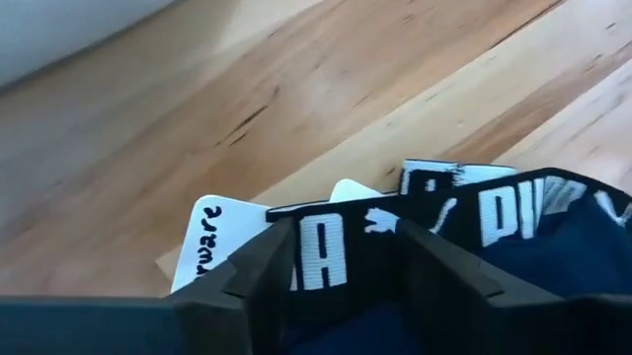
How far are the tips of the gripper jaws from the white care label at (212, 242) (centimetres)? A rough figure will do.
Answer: 4 centimetres
